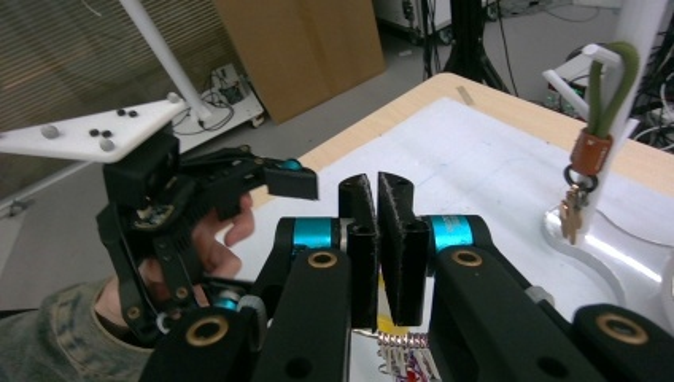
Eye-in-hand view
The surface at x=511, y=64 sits 1.755 m from the camera.
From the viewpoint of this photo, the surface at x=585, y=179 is 0.281 m away.
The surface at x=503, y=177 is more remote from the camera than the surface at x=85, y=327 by 0.197 m.
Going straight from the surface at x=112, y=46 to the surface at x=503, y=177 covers 2.333 m.
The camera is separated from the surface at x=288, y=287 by 0.062 m.
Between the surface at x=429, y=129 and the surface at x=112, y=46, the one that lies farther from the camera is the surface at x=112, y=46.
